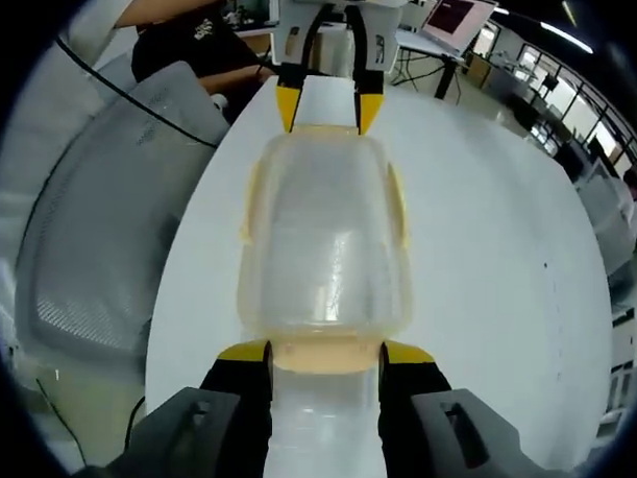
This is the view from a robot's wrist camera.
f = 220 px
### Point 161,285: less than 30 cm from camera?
yes

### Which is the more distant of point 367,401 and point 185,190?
point 185,190

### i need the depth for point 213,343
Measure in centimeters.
18.3 cm

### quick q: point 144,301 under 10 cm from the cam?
no

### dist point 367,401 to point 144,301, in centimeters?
28.6 cm

